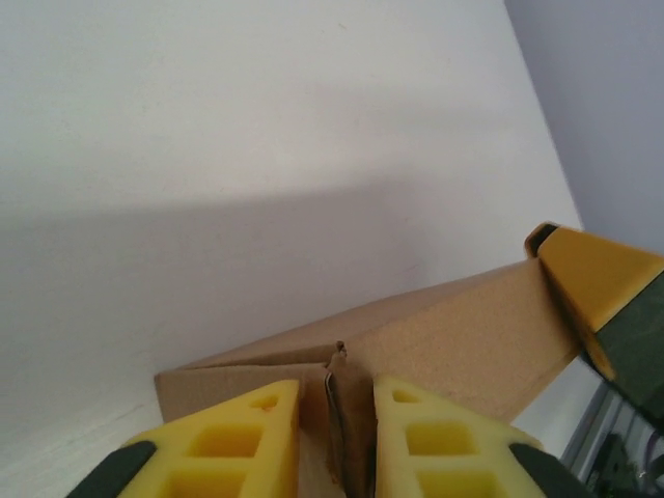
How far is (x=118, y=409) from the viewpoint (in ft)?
0.475

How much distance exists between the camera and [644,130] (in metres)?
0.506

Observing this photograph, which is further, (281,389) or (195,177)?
(195,177)

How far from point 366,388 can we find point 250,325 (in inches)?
4.21

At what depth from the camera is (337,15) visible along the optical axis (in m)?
0.289

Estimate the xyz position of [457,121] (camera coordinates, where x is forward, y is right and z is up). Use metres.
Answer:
(0.369, 0.117, 0.116)

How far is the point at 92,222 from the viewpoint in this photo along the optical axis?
154mm

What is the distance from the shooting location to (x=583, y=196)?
0.570 meters

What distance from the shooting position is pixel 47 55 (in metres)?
0.157

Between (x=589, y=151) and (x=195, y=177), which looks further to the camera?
(x=589, y=151)

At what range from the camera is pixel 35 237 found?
0.462ft

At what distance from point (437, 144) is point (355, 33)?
10.8 centimetres

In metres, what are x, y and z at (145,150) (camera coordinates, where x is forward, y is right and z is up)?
(0.174, -0.079, 0.042)

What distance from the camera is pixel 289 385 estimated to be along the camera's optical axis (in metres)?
0.086

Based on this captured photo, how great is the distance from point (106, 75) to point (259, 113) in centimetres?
7.6

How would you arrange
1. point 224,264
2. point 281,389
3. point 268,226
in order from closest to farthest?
point 281,389, point 224,264, point 268,226

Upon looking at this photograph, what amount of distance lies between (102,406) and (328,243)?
13.2cm
